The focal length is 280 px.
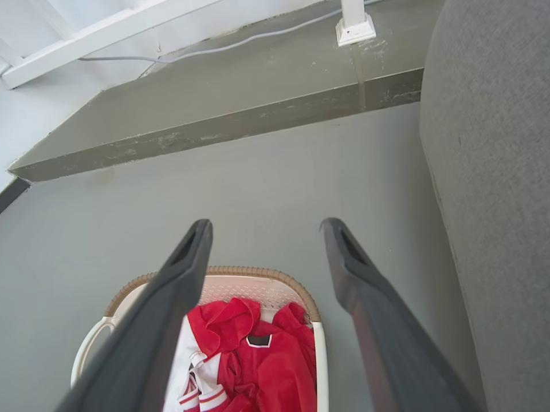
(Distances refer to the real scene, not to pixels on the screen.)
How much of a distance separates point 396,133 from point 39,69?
2.671 ft

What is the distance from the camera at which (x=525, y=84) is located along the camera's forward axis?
0.536ft

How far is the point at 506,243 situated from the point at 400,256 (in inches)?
9.10

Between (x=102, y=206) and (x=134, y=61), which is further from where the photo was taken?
(x=134, y=61)

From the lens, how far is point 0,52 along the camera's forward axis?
0.59 metres

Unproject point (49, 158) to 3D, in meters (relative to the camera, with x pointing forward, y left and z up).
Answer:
(0.719, 0.621, 0.132)

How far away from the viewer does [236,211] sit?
0.53 meters

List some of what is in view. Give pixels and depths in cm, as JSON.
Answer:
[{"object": "basket", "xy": [286, 280], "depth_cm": 29.8}]

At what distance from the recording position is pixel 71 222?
2.195 ft

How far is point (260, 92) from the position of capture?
0.57 meters

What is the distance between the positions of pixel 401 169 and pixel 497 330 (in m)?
0.31

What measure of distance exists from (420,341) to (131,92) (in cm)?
88.1

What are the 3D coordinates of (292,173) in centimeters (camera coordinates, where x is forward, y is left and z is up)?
(53.4, -3.2, 6.1)

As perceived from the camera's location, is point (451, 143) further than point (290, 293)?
No

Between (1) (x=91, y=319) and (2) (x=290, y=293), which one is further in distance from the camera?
(1) (x=91, y=319)

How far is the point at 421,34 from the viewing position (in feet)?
1.67

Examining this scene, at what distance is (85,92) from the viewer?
2.597 feet

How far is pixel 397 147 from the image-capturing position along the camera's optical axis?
1.612 feet
